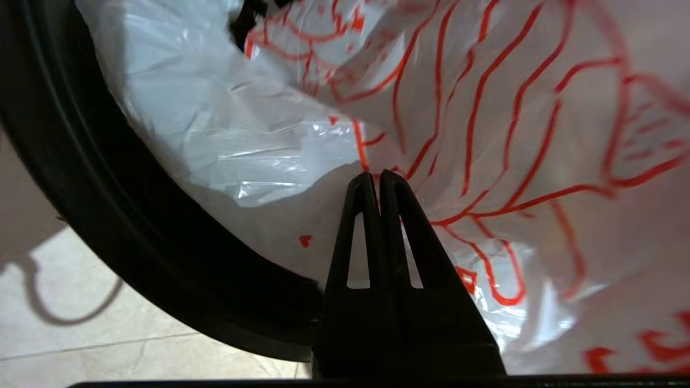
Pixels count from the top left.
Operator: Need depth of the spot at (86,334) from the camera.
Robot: 34.4 centimetres.
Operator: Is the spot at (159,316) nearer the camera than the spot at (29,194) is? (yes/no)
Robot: No.
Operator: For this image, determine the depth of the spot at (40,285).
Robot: 31.8 centimetres.
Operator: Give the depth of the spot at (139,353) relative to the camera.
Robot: 37.3 centimetres.
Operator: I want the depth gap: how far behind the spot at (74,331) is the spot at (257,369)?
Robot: 12.0 centimetres.
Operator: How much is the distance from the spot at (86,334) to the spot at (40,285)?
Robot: 6.5 centimetres.
